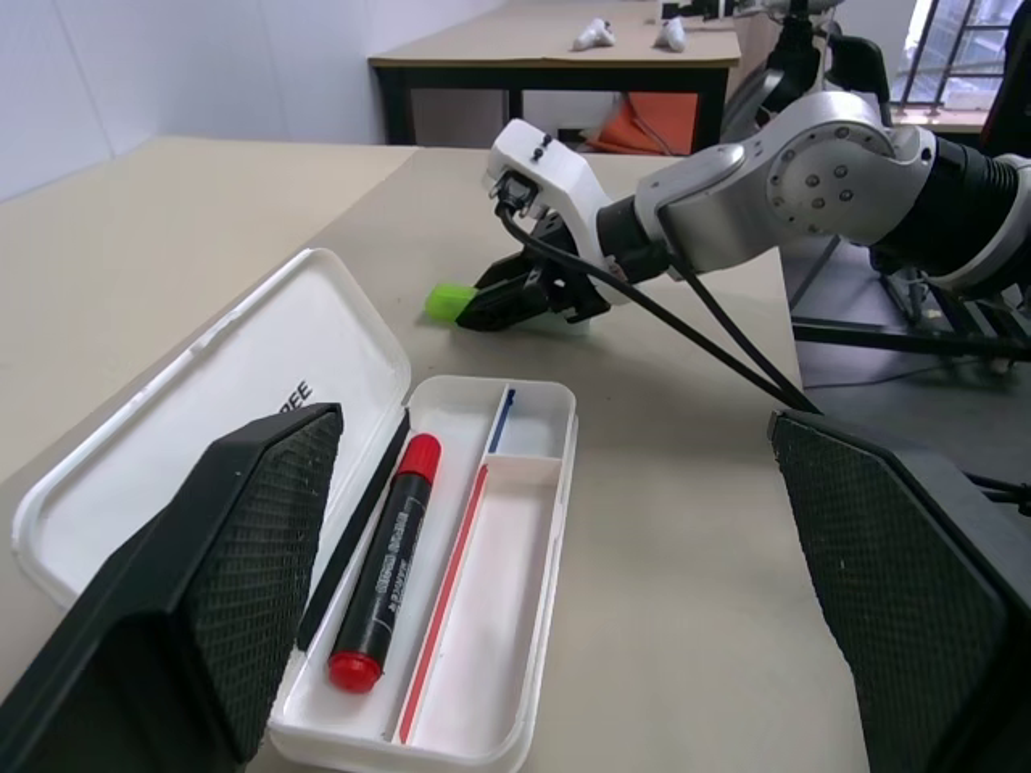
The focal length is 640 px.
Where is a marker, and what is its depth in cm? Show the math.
Position in the image: (366, 632)
Opposite edges: (368, 557), (410, 569)
Size in the image = √((410 - 368)² + (569 - 557)²) = 44 px
True size ≈ 1.6 cm
Depth = focal length × true size / size in the image = 640 × 1.6 / 44 = 23.3 cm
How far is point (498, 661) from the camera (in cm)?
21.5
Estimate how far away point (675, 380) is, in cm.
34.5
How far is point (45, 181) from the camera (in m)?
0.683
